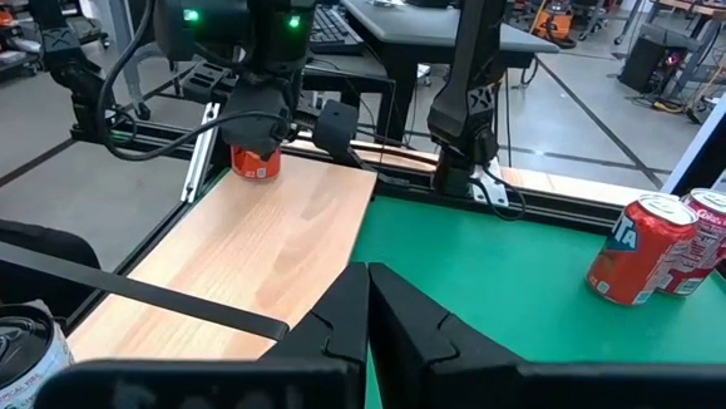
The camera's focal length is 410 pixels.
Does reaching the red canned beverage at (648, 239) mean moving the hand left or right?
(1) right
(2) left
(1)

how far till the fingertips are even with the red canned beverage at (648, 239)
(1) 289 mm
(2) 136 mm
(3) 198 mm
(1)

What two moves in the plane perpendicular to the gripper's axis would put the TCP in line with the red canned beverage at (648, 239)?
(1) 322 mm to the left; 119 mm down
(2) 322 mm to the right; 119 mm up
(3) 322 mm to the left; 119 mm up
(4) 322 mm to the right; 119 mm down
(4)

